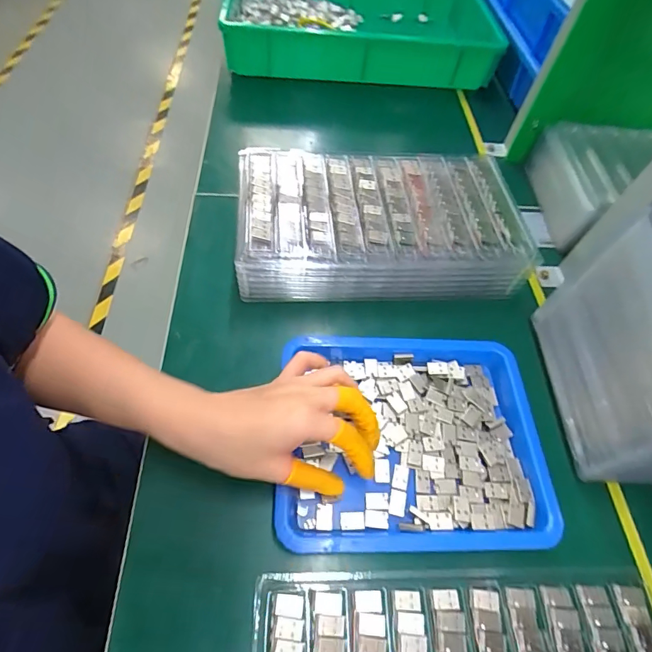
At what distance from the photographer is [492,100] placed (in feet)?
2.050

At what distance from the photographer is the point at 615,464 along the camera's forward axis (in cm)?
32.2

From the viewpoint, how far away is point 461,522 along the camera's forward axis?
31.0 centimetres

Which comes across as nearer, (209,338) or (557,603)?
(557,603)

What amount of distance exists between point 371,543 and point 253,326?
0.223 m

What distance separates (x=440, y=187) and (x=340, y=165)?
114mm

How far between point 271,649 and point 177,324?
0.279 metres

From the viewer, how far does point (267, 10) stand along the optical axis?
75.7 cm

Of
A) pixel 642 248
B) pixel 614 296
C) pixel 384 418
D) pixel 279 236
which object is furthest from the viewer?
pixel 614 296

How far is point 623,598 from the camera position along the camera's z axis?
297 millimetres

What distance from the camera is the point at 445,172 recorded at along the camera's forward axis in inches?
18.17

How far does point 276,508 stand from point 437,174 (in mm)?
383

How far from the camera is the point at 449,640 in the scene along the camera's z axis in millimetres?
277

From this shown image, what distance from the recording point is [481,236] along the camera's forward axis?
41.1cm

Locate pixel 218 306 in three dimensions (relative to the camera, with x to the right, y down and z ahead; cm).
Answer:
(-11.2, -2.1, 41.9)

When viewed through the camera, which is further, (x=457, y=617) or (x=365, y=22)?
(x=365, y=22)

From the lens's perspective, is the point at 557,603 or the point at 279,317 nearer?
the point at 557,603

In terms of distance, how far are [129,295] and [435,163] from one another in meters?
1.370

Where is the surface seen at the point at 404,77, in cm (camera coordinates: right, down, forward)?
(13.0, -41.1, 66.8)

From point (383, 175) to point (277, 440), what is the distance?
1.043 feet

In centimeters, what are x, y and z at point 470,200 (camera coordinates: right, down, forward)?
(15.8, -13.7, 44.1)

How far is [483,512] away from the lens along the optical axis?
31.6 centimetres

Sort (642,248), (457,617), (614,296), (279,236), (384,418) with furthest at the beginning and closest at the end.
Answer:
1. (614,296)
2. (642,248)
3. (279,236)
4. (384,418)
5. (457,617)
